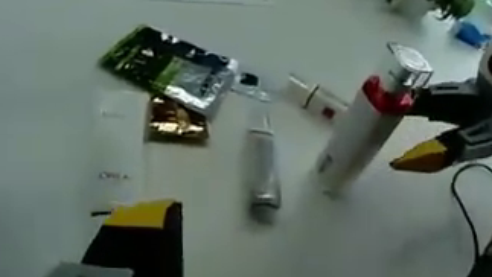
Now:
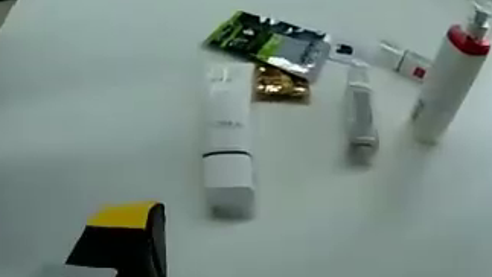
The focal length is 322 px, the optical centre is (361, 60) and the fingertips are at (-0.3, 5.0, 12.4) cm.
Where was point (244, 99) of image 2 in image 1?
[135, 140]
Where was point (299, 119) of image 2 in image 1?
[195, 166]
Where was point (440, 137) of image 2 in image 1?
[348, 190]
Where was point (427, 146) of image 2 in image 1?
[333, 200]
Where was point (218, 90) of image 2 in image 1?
[108, 127]
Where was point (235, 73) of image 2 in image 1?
[127, 106]
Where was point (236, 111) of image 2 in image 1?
[125, 156]
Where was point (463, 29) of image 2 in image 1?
[382, 84]
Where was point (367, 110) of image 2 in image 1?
[270, 161]
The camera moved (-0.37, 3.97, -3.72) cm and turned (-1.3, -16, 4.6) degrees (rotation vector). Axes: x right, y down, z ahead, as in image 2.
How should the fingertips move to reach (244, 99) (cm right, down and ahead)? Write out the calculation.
In image 1: (135, 140)
Lens distortion: too large to triangulate
Depth ≈ 30.9 cm
Right of the camera ≈ -11.8 cm
Down from the camera ≈ 4.0 cm
Offset = (right, down, depth) - fingertips = (-11.8, 4.0, 30.9) - (-0.3, 5.0, 12.4) = (-11.5, -1.0, 18.5) cm
Is that point where the fingertips would close? no
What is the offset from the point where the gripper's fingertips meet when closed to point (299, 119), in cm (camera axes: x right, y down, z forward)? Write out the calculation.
In image 1: (195, 166)
Lens distortion: too large to triangulate
Depth ≈ 32.9 cm
Right of the camera ≈ -6.5 cm
Down from the camera ≈ 6.2 cm
Offset = (right, down, depth) - fingertips = (-6.5, 6.2, 32.9) - (-0.3, 5.0, 12.4) = (-6.2, 1.2, 20.5) cm
Is that point where the fingertips would close? no
